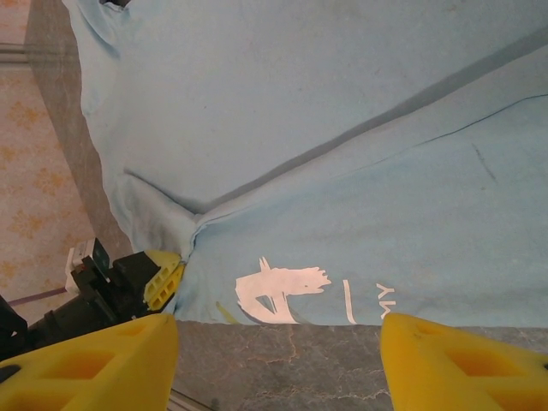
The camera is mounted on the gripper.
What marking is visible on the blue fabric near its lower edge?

A pale printed design with lettering

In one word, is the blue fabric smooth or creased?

Creased

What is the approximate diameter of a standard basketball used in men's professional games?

A standard men's professional basketball is approximately 24 centimetres in diameter.

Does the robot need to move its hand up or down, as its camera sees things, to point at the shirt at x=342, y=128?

Up.

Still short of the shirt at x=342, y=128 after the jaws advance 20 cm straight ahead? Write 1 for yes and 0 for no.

0

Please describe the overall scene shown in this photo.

A light blue piece of fabric, which appears to be a garment, is spread over a grey surface with some of it folded or creased. Yellow gripper fingers are visible along the lower edge, and a black arm with a yellow gripper reaches in from the left. A patterned pinkish surface can be seen at the far left.

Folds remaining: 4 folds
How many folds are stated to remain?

There are 4 folds remaining.

